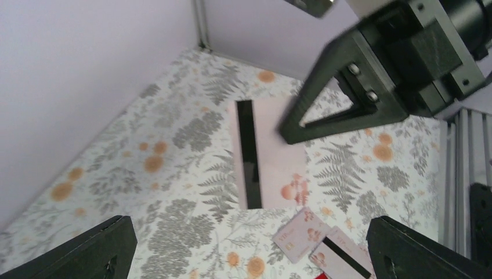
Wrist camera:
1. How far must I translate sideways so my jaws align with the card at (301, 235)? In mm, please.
89 mm to the right.
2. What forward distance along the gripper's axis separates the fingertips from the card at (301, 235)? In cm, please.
Roughly 25.2 cm.
